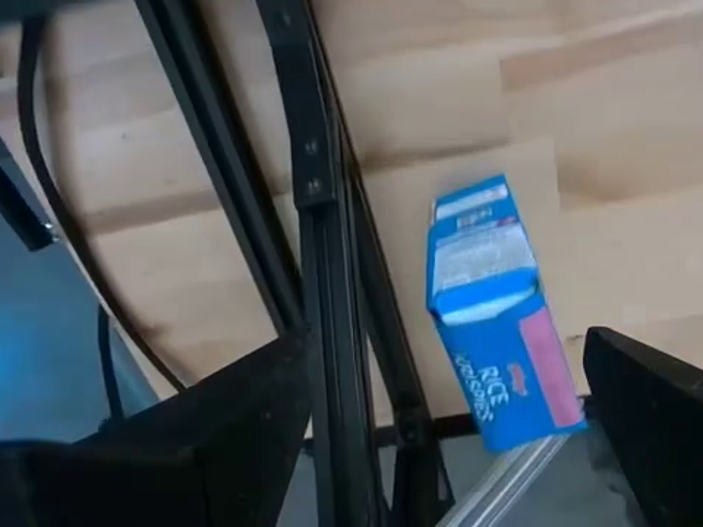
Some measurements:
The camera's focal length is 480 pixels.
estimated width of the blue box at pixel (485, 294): 1.5 inches
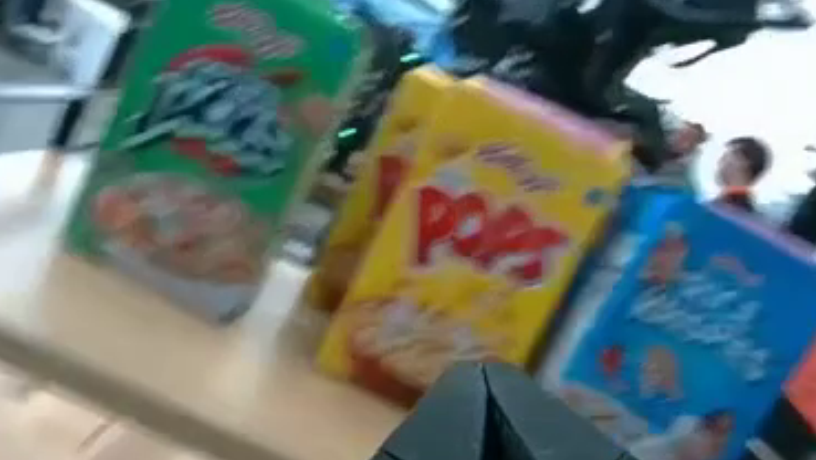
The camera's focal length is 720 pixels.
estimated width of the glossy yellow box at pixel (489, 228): 2.9 inches
